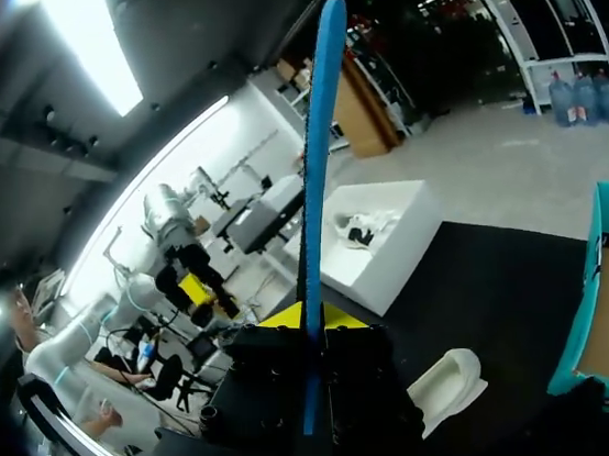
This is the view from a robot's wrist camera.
Q1. what depth is point (151, 213) at
Give it in meters.
A1. 0.42 metres.

Q2. Estimate how far from the lens point (153, 146) is. Give it in meters.
A2. 3.69 metres.

Q3. In this picture, how far from the camera is point (296, 162), in meters?
A3. 4.78 metres.

Q4. From where the camera is, is point (297, 181) the more distant one compared to point (345, 273)?
A4. Yes.

